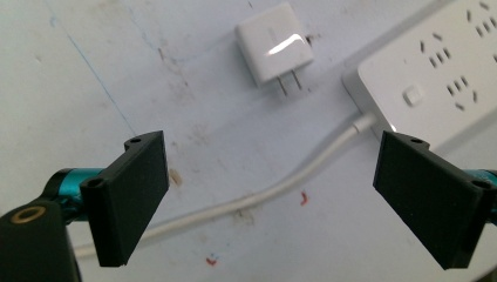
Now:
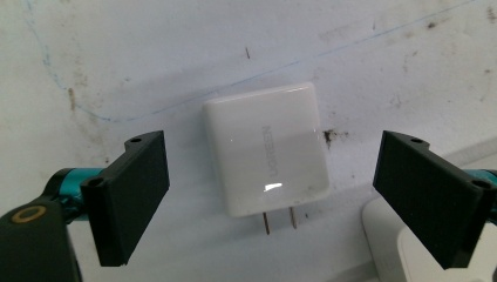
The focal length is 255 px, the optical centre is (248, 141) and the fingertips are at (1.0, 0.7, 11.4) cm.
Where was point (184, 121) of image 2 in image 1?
[225, 51]
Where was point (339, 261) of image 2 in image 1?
[337, 113]
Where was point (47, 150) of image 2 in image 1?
[153, 86]
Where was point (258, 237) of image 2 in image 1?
[282, 108]
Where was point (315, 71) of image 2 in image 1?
[290, 3]
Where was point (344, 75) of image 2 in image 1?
[308, 2]
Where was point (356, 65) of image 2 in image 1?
out of view
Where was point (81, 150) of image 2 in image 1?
[171, 81]
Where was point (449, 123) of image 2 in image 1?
[380, 15]
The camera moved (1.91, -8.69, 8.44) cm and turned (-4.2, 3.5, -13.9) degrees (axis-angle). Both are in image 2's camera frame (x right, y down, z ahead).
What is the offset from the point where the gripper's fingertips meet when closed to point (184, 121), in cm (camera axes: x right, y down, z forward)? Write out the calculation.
Match in image 1: (225, 51)
Lens distortion: small
Without the rotation = (225, 51) rotated by (4.2, -3.5, 13.9) degrees = (234, 24)
Parallax in y = 24 - 121 = -97 px
Pixels from centre = 24 - 141 = -117 px
Depth = (focal length * move down - pixels from centre * move ahead) / parallax = (255 * (-8.69) - (-117) * 8.44) / (-97) = (-2215.95 - (-987.48)) / (-97) = -1228.47 / (-97) = 12.7 cm
Right of the camera = (x - centre x) * depth / focal length = (184 - 248) * 12.7 / 255 = -3.2 cm
Down from the camera = (y - centre y) * depth / focal length = (121 - 141) * 12.7 / 255 = -1.0 cm
From the fingertips = (right, down, depth) - fingertips = (-3.2, -1.0, 12.7) - (1.0, 0.7, 11.4) = (-4.2, -1.7, 1.3) cm
If I closed now, would that point be between the fingertips? no
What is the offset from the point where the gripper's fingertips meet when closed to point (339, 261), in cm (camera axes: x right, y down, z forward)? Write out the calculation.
Match in image 1: (337, 113)
Lens distortion: small
Without the rotation = (337, 113) rotated by (4.2, -3.5, 13.9) degrees = (327, 115)
Parallax in y = 115 - 261 = -146 px
Pixels from centre = 115 - 141 = -26 px
Depth = (focal length * move down - pixels from centre * move ahead) / parallax = (255 * (-8.69) - (-26) * 8.44) / (-146) = (-2215.95 - (-219.44)) / (-146) = -1996.51 / (-146) = 13.7 cm
Right of the camera = (x - centre x) * depth / focal length = (339 - 248) * 13.7 / 255 = 4.9 cm
Down from the camera = (y - centre y) * depth / focal length = (261 - 141) * 13.7 / 255 = 6.4 cm
From the fingertips = (right, down, depth) - fingertips = (4.9, 6.4, 13.7) - (1.0, 0.7, 11.4) = (3.9, 5.7, 2.3) cm
If I closed now, would that point be between the fingertips? no
